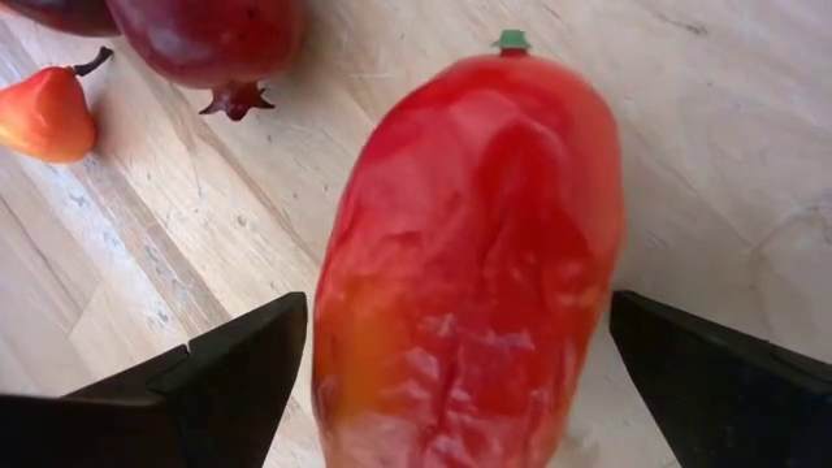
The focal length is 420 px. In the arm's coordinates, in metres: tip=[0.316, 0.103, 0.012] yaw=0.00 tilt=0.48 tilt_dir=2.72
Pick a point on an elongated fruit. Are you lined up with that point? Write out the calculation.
Elongated fruit: pixel (463, 297)
Spot straight below the gripper: (458, 307)
Gap right in the image ≈ 0.014 m
Gap up in the image ≈ 0.016 m
Image right, in the arm's axes = (cos(yaw), sin(yaw)) = (cos(0.00), sin(0.00)) = (1.000, 0.000)
Image up, in the arm's axes = (-sin(yaw), cos(yaw)) = (0.000, 1.000)
Move = gap right × image right + gap up × image up = 0.014 × (1.000, 0.000) + 0.016 × (0.000, 1.000) = (0.014, 0.016) m
Target = tip + move = (0.316, 0.103) + (0.014, 0.016) = (0.330, 0.119) m
Distance to move = √(0.014² + 0.016²) = 0.021 m
Lined up (within 0.02 m)? 0.021 ≥ 0.02, so no
